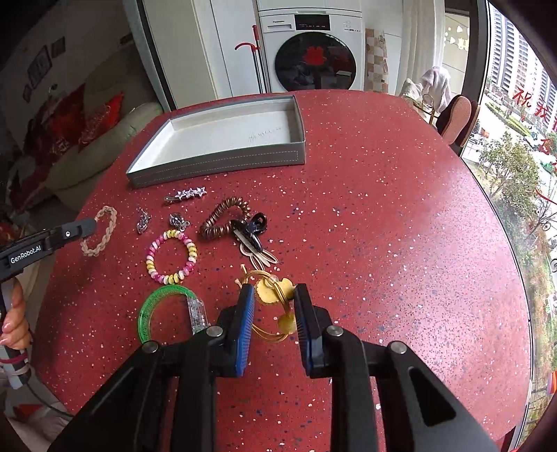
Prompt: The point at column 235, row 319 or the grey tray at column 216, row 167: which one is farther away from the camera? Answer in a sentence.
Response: The grey tray at column 216, row 167 is deeper.

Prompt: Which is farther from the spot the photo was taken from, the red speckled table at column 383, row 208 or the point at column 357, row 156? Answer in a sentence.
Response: That would be the point at column 357, row 156.

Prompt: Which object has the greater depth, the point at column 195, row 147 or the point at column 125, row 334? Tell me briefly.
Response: the point at column 195, row 147

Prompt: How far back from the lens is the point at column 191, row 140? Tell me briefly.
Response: Estimated at 371 millimeters.

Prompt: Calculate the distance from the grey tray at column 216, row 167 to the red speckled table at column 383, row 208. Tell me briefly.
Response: Roughly 227 millimeters.

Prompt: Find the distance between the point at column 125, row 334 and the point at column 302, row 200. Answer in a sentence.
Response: I'd say 253 millimeters.

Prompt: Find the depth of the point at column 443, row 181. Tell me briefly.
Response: Maybe 238 millimeters.

